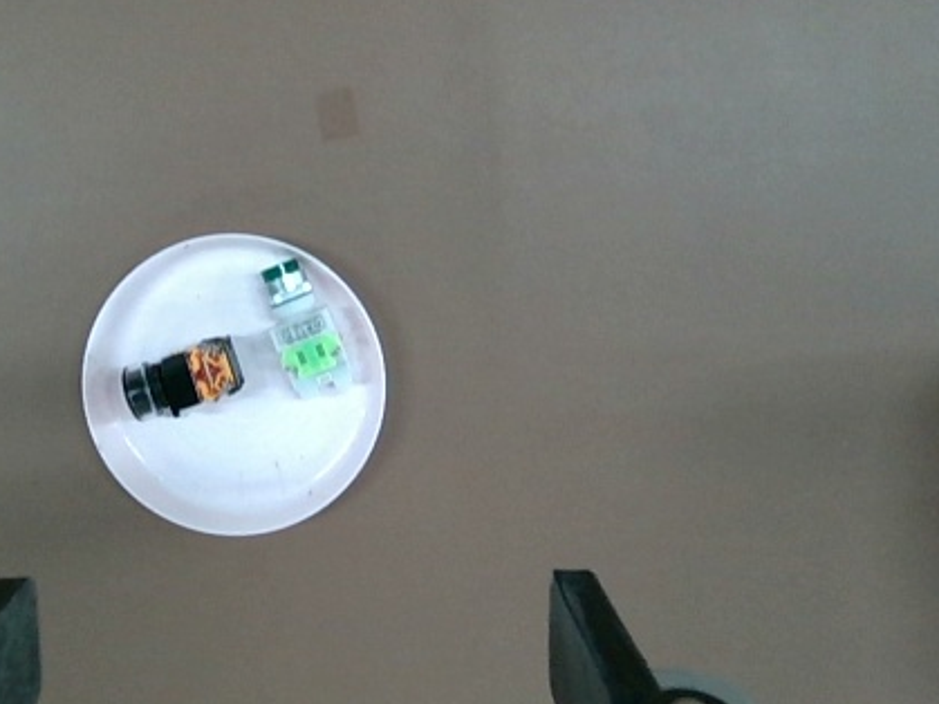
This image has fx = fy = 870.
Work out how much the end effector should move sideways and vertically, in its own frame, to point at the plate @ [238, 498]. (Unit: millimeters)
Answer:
Move 63 millimeters to the left and 118 millimeters down.
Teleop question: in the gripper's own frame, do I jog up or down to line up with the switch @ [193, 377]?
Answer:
Go down.
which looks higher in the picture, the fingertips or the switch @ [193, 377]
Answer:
The switch @ [193, 377] is higher in the picture.
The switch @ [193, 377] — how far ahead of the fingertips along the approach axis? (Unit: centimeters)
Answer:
Roughly 34.8 centimeters.
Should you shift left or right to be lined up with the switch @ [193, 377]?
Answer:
Should be left.
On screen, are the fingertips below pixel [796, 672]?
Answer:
No.
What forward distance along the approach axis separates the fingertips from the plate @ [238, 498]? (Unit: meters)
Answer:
That'd be 0.372 meters.
